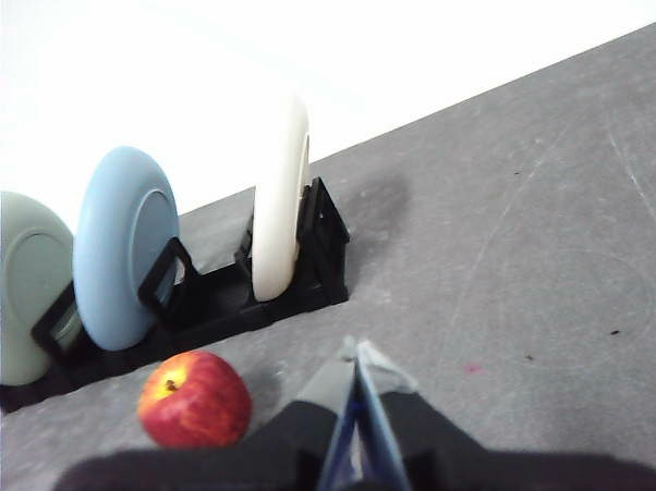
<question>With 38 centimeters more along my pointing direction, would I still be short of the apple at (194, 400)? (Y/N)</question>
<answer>N</answer>
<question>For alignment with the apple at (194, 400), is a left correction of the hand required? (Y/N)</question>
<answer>Y</answer>
